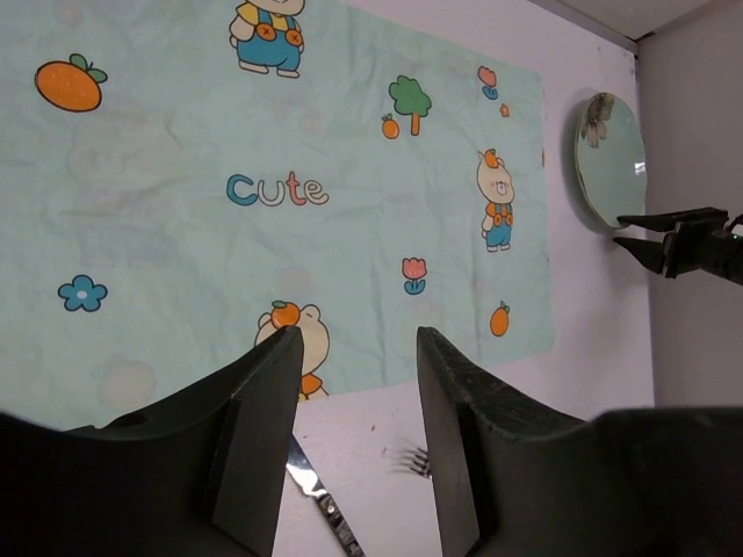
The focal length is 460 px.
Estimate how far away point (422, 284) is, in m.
0.459
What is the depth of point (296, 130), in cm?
38.5
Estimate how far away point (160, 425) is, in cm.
7.0
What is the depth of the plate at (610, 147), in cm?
67.3
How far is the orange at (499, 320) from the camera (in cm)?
53.9
